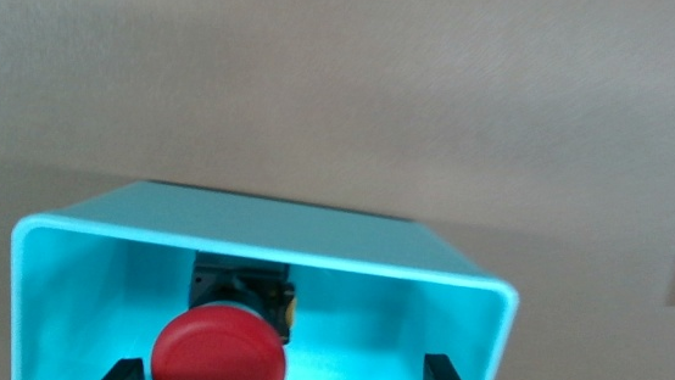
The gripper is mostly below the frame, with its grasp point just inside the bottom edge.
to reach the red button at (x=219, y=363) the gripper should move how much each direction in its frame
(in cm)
left 1.6, then up 1.8, then back 3.5
